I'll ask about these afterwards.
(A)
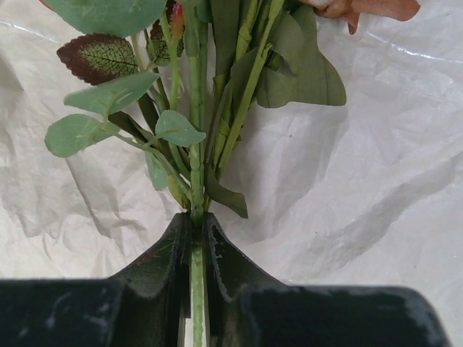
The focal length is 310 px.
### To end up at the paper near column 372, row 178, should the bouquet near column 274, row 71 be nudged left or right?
right

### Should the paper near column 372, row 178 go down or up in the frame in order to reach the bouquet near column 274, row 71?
up

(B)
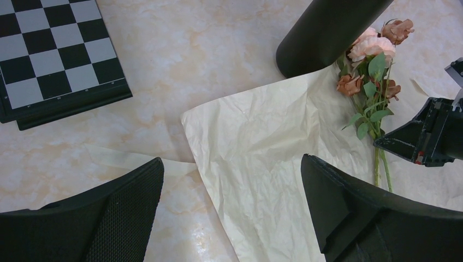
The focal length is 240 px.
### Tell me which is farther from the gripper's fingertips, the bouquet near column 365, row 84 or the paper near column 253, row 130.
the bouquet

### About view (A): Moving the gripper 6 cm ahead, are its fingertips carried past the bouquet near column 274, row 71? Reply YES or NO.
YES

